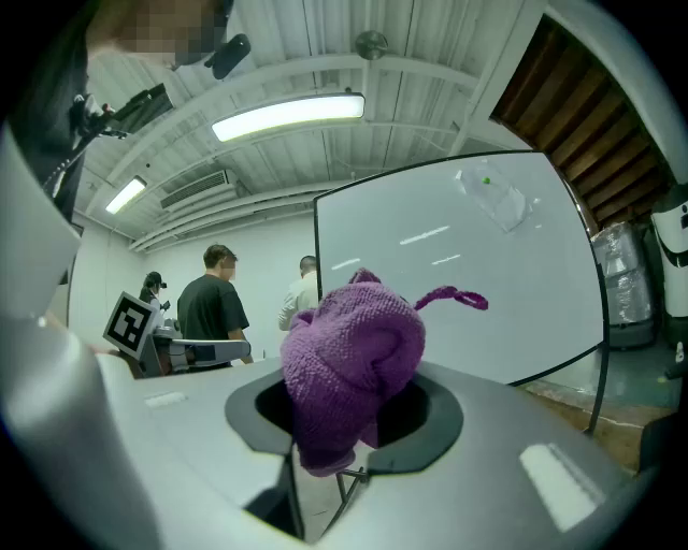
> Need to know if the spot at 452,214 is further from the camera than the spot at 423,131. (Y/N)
N
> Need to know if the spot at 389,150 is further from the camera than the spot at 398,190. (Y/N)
Y
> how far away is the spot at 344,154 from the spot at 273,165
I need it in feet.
2.9 ft
